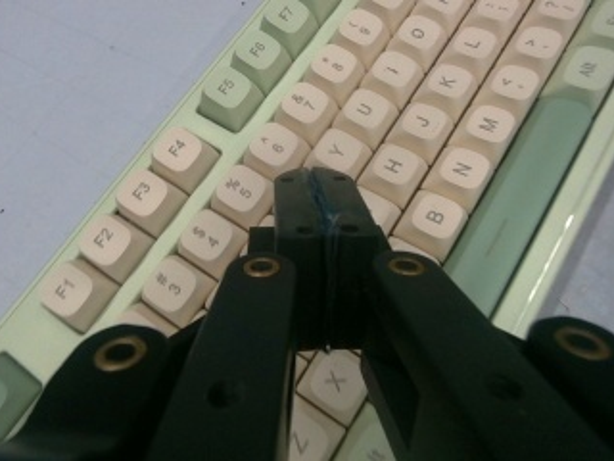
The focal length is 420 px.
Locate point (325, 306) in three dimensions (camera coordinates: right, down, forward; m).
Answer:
(0.004, 0.016, 0.089)

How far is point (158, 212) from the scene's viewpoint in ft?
0.44

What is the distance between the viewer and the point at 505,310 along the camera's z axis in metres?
0.12

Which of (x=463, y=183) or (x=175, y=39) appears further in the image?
(x=175, y=39)

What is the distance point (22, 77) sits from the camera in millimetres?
214

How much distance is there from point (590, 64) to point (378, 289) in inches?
4.92

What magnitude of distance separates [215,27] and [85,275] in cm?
14.6

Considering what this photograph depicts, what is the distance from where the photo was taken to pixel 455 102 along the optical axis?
143 millimetres

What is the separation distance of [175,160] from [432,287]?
0.10m

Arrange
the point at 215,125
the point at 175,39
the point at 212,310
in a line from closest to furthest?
the point at 212,310, the point at 215,125, the point at 175,39

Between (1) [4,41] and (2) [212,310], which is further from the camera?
(1) [4,41]

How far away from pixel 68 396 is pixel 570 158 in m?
0.15

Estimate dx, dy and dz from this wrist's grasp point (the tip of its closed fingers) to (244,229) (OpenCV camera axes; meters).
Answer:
(-0.020, 0.004, 0.026)

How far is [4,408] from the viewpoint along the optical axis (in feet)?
0.38

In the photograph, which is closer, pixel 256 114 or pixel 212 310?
pixel 212 310

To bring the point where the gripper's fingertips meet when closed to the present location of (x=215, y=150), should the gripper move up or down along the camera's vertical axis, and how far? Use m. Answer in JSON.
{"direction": "up", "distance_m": 0.024}

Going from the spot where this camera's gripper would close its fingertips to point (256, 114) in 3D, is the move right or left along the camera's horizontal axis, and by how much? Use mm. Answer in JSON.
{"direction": "left", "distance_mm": 18}

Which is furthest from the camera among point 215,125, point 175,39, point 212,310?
point 175,39

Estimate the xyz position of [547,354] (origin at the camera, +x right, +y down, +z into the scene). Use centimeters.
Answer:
(3.6, 1.8, 6.3)

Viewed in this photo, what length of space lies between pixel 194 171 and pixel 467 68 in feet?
0.34

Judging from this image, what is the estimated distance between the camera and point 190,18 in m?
0.21

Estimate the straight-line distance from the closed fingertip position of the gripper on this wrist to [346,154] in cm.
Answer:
4.0

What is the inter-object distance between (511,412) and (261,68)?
133mm

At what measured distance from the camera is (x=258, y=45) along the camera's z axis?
0.494 feet

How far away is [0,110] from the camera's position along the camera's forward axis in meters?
0.21

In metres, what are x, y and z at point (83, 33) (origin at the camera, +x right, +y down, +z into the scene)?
(-0.122, -0.108, 0.221)

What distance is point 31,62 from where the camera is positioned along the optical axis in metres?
0.22
